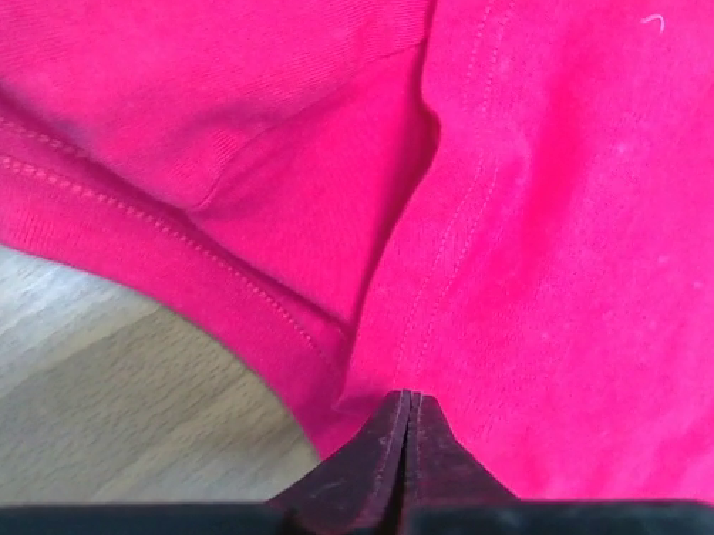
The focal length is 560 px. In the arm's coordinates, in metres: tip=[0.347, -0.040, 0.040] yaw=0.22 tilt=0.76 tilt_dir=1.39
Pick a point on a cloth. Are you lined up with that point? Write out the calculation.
Cloth: at (586, 219)
Going straight down, the gripper lands at: (385, 379)
Offset right in the image ≈ 0.057 m
Offset up in the image ≈ 0.049 m
Image right, in the arm's axes = (cos(yaw), sin(yaw)) = (cos(0.22), sin(0.22)) = (0.976, 0.218)
Image up, in the arm's axes = (-sin(yaw), cos(yaw)) = (-0.218, 0.976)
Move = offset right × image right + offset up × image up = 0.057 × (0.976, 0.218) + 0.049 × (-0.218, 0.976) = (0.045, 0.060) m
New position = tip + move = (0.347, -0.040) + (0.045, 0.060) = (0.392, 0.020) m
Distance to move = √(0.045² + 0.060²) = 0.075 m
Lined up (within 0.02 m)? 0.075 ≥ 0.02, so no
